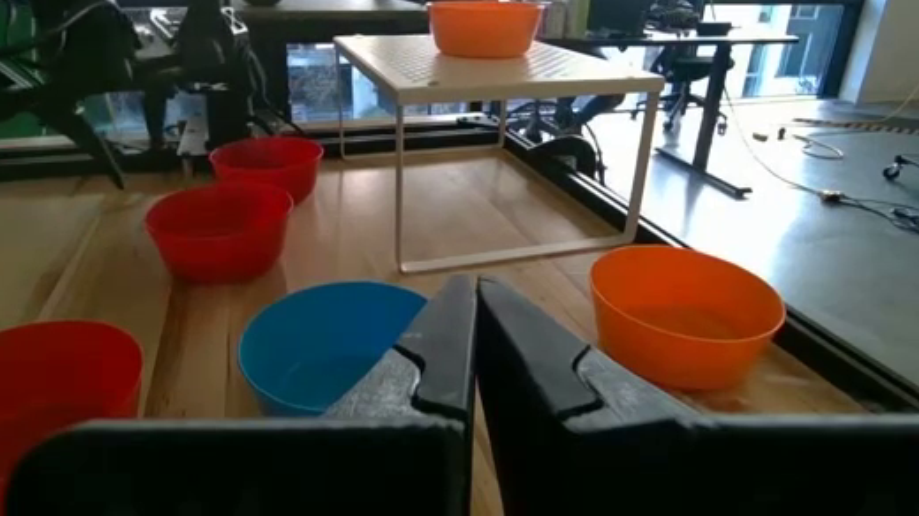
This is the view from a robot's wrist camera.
the small red round plastic bowl at pixel (207,248) fingertip range (centimetres): 37.4
the blue bowl at pixel (320,336) left/right from fingers (centimetres; count right as positive): -7.8
wrist-cam end effector alignment to the orange bowl at pixel (690,315) (centimetres; use signs: + is right and down): (17.7, 16.5)
